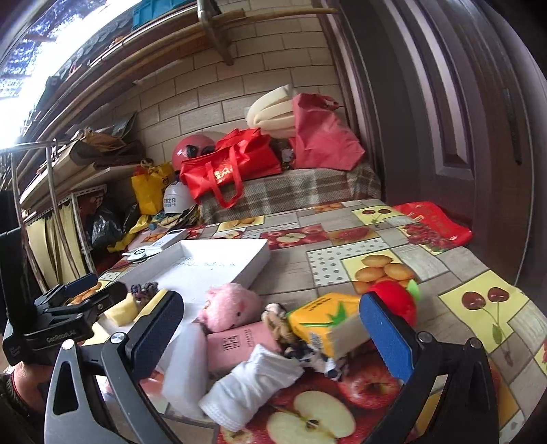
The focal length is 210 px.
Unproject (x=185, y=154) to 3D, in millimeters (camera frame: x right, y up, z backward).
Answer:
(-406, 365, -891)

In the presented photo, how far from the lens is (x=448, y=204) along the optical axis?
55.5 cm

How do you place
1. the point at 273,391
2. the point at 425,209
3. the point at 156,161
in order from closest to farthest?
the point at 273,391
the point at 425,209
the point at 156,161

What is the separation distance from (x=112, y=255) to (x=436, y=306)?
4.868 feet

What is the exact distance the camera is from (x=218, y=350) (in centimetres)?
18.0

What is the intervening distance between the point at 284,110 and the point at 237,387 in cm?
89.5

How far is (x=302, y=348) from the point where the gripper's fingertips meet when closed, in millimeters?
91

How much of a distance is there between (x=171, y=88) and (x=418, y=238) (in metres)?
1.423

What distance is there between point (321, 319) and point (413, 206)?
0.779m

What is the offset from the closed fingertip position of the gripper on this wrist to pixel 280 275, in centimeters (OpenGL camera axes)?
(1.5, -3.8, -22.5)

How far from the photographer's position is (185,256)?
49.8 centimetres

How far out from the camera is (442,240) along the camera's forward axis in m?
0.309

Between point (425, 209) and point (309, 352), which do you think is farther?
point (425, 209)

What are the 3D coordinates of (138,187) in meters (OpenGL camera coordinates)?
(-0.659, 0.220, -0.887)

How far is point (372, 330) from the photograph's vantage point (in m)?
0.091

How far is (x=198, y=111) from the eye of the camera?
3.370 ft

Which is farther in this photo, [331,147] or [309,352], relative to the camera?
[331,147]

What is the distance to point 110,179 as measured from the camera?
94.8 centimetres

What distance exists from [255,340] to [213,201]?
0.734 meters

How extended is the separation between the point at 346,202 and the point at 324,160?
18.4 cm

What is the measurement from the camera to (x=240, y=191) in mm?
769

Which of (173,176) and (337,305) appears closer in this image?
(337,305)

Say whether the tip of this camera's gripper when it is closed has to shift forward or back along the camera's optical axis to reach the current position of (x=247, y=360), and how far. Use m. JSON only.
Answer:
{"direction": "forward", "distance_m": 0.036}

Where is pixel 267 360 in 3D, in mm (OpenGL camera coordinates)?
(-3, -99, -140)

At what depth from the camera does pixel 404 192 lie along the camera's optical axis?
0.738 metres

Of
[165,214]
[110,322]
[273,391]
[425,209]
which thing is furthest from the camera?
[165,214]

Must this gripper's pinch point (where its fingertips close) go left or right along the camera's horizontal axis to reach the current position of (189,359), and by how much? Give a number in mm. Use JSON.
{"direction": "left", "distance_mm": 71}
